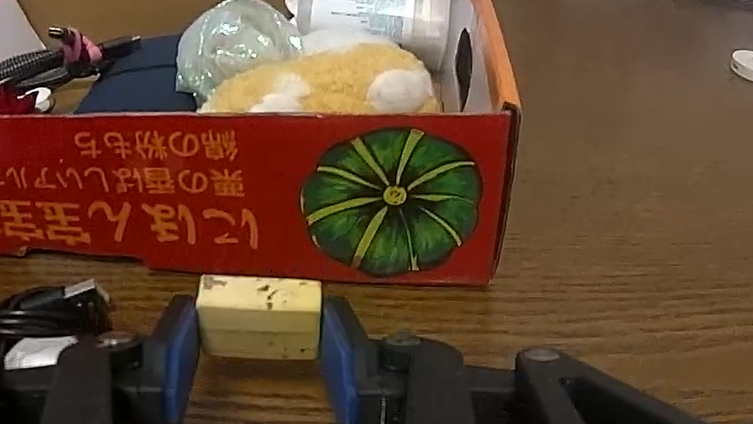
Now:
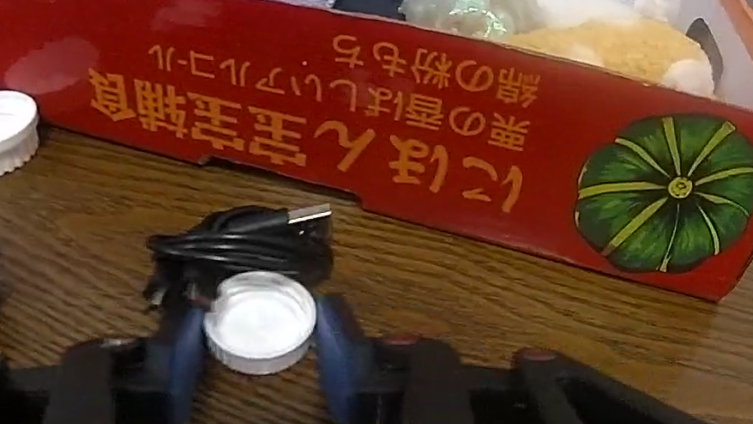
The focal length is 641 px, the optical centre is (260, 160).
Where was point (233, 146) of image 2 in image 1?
[36, 236]
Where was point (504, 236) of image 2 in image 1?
[264, 268]
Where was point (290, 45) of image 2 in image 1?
[47, 148]
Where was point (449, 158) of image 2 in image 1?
[192, 214]
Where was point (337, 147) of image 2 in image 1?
[108, 222]
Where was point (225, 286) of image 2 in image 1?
[12, 352]
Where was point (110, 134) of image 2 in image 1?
out of view
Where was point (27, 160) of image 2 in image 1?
out of view
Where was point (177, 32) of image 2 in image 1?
out of view
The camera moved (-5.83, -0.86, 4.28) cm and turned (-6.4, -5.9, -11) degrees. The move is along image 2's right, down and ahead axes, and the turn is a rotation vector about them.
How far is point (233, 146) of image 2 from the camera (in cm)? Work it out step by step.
Match in image 1: (36, 236)
Lens distortion: too large to triangulate
Depth by eye ~ 21.9 cm
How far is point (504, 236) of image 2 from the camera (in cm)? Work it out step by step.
Match in image 1: (264, 268)
Lens distortion: too large to triangulate
Depth by eye ~ 19.4 cm
